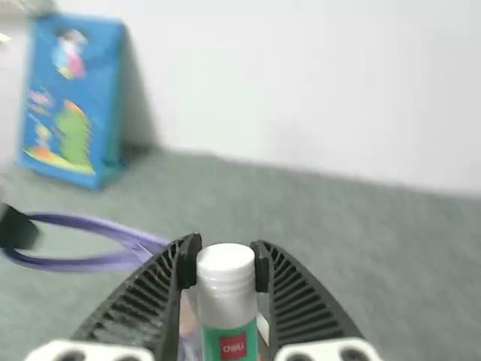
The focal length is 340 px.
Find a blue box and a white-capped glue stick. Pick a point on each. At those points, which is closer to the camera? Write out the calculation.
Blue box: pixel (72, 102), depth: about 56.1 cm
White-capped glue stick: pixel (225, 289), depth: about 11.3 cm
Depths: 11.3 < 56.1
Answer: white-capped glue stick
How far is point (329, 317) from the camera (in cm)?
8.6
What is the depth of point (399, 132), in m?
0.475
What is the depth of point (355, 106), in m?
0.477
